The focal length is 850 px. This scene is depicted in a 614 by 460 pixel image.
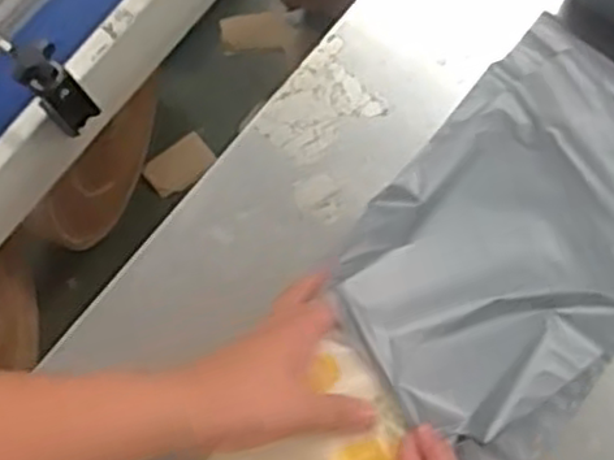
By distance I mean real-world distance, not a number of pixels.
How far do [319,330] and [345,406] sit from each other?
0.190ft

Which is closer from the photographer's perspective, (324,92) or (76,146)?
(324,92)

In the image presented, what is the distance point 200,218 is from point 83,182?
79.4 cm

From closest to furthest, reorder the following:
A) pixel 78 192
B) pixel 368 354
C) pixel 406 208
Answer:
1. pixel 368 354
2. pixel 406 208
3. pixel 78 192

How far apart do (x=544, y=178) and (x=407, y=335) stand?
188 millimetres

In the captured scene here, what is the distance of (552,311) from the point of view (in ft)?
2.099

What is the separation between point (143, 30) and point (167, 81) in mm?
727

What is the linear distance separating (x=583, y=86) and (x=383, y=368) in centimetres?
33.3

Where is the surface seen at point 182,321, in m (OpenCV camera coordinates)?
(-0.101, 0.075, 0.697)

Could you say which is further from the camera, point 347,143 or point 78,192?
point 78,192

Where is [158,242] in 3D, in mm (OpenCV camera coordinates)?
(-124, 11, 723)

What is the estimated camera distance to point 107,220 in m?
1.496

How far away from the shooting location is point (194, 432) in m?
0.500

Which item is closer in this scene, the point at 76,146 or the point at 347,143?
the point at 347,143

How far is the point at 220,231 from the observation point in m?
0.721

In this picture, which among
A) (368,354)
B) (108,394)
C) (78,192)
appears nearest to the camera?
(108,394)

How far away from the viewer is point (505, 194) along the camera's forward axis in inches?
25.63

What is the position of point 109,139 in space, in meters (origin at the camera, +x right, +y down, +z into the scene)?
(-0.334, -0.152, 1.488)

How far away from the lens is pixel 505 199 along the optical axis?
64.9 cm

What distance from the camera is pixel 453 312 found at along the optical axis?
23.77 inches

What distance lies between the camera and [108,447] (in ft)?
1.590

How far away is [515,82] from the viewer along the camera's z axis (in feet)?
2.413

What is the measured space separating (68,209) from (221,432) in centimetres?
101.3
